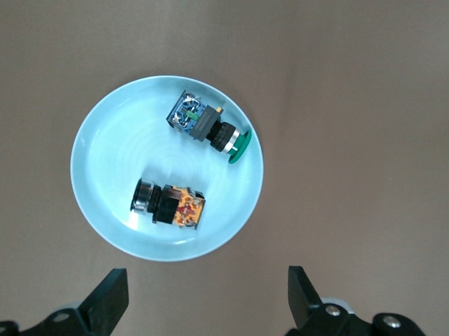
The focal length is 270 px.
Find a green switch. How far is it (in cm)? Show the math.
Position in the image: (208, 127)
Opposite edges: (175, 104), (246, 148)
Span in pixels = sqrt((246 - 175)**2 + (148 - 104)**2) = 84 px
Physical span ~ 7.7 cm
Depth = focal length * physical span / span in pixels = 270 * 7.7 / 84 = 24.8 cm
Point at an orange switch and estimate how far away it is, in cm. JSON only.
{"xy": [170, 204], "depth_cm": 25.8}
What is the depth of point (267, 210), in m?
0.310
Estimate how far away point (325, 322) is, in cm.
9.8
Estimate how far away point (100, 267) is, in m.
0.287
